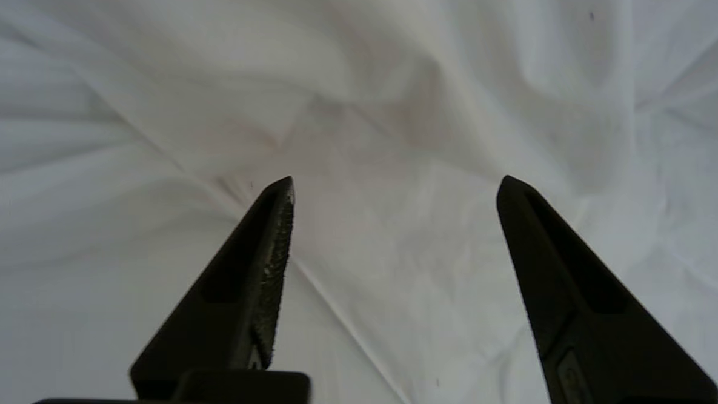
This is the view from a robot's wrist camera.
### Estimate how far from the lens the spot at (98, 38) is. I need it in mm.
130

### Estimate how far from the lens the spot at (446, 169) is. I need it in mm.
203

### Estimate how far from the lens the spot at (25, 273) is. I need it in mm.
146

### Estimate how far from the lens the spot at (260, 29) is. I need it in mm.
132

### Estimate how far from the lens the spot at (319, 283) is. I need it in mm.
175

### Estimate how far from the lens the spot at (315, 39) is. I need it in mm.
139

